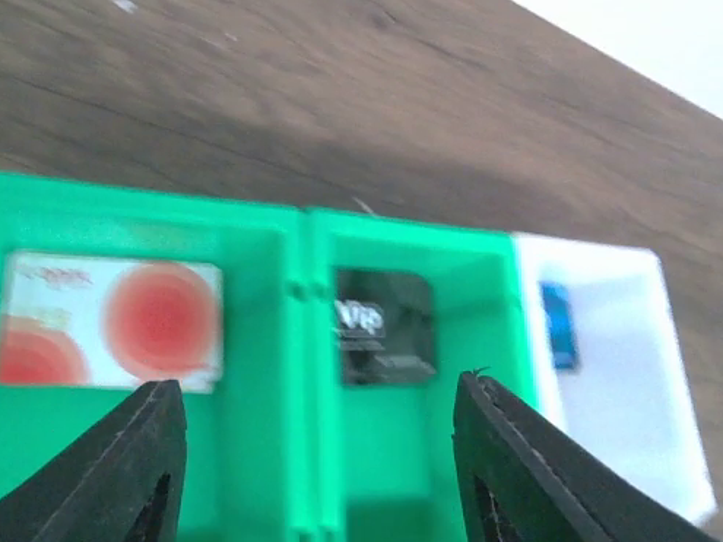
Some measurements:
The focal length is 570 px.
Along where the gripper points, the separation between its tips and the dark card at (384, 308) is 0.185 metres.
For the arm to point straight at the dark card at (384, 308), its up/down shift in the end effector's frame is 0.110 metres down.
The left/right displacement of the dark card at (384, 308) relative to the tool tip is 0.036 metres to the right.
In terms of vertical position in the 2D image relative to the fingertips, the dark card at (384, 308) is further up.
